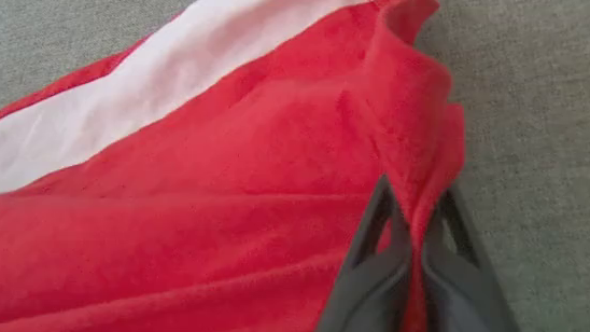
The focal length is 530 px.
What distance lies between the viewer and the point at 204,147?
0.563 ft

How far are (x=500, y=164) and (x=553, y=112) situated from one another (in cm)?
2.2

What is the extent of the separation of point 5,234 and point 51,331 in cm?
3.8

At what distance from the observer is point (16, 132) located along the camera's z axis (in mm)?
223

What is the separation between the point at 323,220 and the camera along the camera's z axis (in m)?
0.146

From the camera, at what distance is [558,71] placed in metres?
0.145

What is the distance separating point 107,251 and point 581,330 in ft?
0.432

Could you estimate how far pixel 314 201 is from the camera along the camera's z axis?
0.480ft

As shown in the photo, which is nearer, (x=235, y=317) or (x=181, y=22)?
(x=235, y=317)

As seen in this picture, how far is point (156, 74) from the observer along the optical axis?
7.49 inches

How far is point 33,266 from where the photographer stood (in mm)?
177

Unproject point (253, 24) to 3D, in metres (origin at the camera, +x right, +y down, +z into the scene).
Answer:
(-0.013, -0.045, 0.173)

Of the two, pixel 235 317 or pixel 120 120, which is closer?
pixel 235 317

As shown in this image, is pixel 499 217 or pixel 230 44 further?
pixel 230 44

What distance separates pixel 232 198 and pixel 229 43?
0.053 m

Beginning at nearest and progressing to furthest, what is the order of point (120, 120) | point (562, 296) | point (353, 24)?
point (562, 296) < point (353, 24) < point (120, 120)

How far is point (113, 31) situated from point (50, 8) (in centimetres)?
5.0

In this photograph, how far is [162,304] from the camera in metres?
0.155

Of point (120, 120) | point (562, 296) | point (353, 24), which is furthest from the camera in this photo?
point (120, 120)

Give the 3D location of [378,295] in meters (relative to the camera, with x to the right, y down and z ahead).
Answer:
(0.011, 0.017, 0.073)

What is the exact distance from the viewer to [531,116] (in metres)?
0.146

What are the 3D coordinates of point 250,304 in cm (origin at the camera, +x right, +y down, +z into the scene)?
(-1.1, 3.5, 14.6)

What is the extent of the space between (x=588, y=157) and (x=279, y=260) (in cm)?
9.0
